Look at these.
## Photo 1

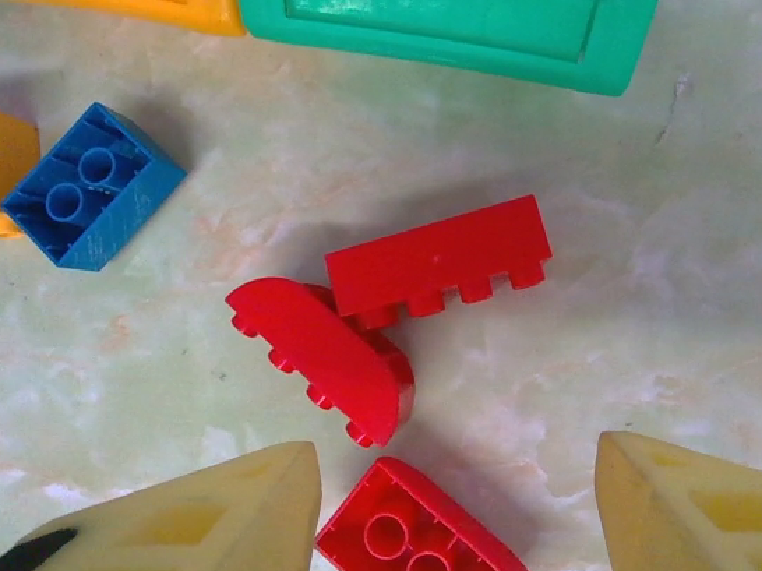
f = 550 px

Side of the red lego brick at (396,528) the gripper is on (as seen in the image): right
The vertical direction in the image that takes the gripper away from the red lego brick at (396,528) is up.
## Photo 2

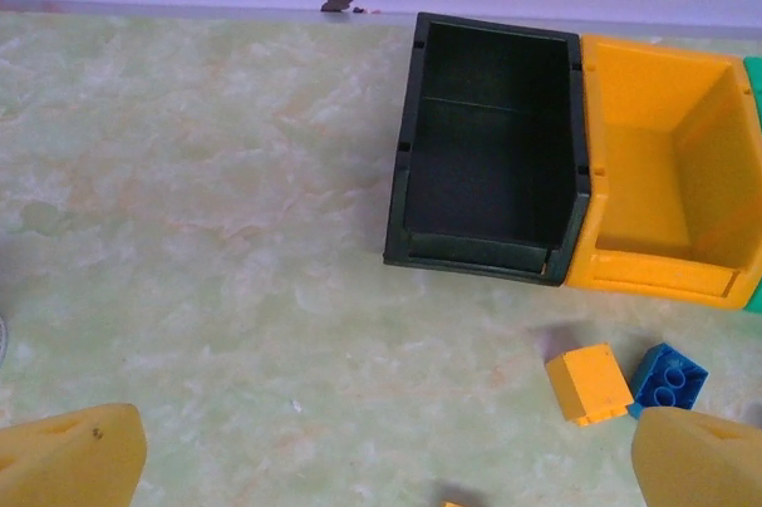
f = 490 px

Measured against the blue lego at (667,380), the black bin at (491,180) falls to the left in the image.
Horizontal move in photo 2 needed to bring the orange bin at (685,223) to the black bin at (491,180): left.
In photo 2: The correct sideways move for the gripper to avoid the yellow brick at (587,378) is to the left.
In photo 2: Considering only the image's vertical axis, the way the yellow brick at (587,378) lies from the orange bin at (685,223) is down.
